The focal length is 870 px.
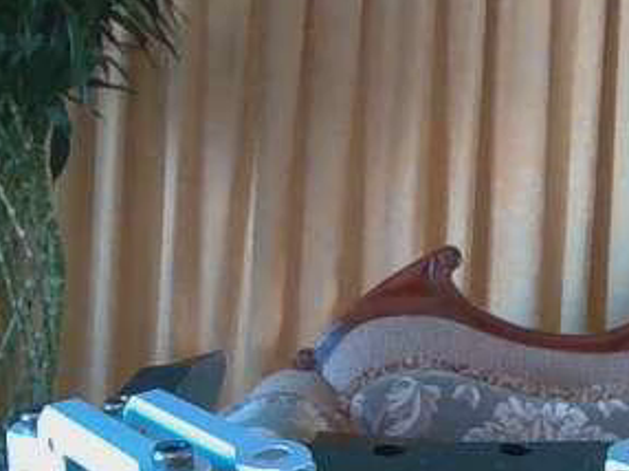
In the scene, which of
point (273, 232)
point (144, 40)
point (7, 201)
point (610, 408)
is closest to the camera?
point (610, 408)

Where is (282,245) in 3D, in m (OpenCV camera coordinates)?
(-0.091, 0.026, 2.645)

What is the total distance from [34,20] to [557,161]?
1459 mm

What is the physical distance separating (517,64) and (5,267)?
4.853 feet

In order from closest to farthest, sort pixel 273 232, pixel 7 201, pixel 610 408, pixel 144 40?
pixel 610 408
pixel 7 201
pixel 144 40
pixel 273 232

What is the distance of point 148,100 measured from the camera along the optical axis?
8.779 feet

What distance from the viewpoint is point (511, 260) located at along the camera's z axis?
2.516 m

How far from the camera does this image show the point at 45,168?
2098mm

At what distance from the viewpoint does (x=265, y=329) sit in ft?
8.768

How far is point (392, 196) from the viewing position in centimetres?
257.6

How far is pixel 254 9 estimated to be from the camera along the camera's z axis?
260.3 cm

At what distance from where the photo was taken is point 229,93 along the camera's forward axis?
2635 millimetres

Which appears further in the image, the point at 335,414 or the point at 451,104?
the point at 451,104

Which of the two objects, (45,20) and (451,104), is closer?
(45,20)

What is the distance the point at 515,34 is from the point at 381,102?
0.443 metres

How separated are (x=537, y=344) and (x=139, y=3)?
1265 millimetres

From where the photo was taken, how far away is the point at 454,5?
2.501 meters

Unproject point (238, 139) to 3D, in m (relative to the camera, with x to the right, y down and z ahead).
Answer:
(-0.225, -0.292, 2.641)

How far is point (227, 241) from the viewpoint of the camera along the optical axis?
2670 mm

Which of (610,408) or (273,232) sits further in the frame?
(273,232)

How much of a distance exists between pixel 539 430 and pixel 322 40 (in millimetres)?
1364

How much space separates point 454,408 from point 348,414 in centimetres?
21.3

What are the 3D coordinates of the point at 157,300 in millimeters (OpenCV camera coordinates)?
(-470, 192, 2699)
